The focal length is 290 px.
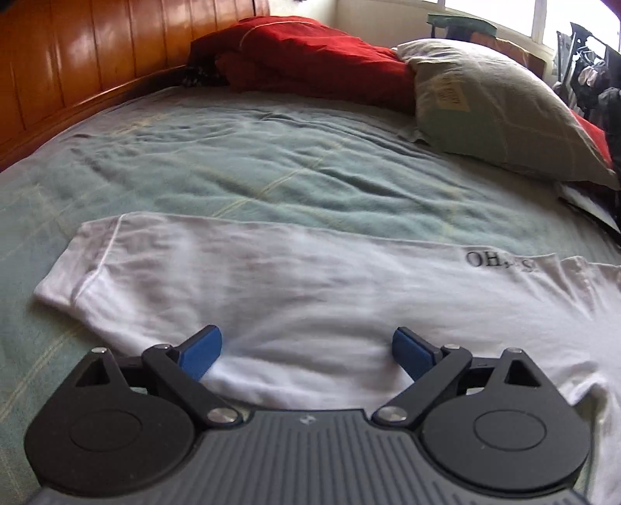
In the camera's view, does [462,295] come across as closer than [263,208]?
Yes

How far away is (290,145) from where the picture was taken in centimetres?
34.1

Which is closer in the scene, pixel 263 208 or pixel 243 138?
pixel 263 208

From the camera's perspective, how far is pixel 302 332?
0.151 metres

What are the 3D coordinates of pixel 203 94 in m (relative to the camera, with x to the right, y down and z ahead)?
(-0.267, -0.427, 0.619)

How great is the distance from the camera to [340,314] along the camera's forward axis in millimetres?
161

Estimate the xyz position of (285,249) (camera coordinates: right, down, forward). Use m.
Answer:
(-0.015, -0.008, 0.195)

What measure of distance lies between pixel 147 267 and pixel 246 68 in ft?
2.116

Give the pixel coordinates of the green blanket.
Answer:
(272, 163)

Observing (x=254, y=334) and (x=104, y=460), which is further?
(x=254, y=334)

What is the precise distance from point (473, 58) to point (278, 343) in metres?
0.680

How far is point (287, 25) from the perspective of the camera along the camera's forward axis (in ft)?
1.965

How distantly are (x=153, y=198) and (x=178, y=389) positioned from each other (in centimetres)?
22.0

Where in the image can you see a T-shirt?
(311, 295)

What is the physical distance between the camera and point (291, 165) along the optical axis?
299mm

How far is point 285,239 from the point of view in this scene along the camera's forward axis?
7.98 inches

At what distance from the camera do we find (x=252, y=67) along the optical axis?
591 mm

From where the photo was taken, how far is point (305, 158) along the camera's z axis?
31.5 centimetres

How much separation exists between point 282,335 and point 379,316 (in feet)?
0.184
